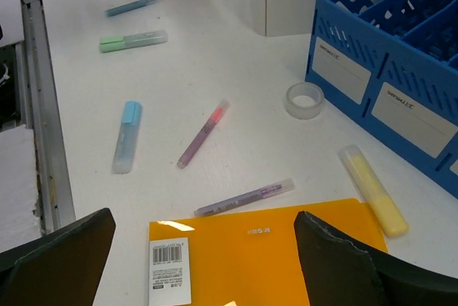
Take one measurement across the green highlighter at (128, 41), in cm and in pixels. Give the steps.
Actual span: about 11.9 cm
Endpoints: (99, 45), (167, 36)
Span in the image = sqrt((167 - 99)^2 + (45 - 36)^2) = 69 px
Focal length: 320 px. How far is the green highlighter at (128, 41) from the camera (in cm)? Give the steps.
Depth = focal length * actual span / span in the image = 320 * 11.9 / 69 = 55.2 cm
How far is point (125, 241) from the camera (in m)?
0.37
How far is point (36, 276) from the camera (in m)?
0.09
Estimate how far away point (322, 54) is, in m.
0.40
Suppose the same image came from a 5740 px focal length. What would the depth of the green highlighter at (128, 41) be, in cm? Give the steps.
Depth = focal length * actual span / span in the image = 5740 * 11.9 / 69 = 989.9 cm
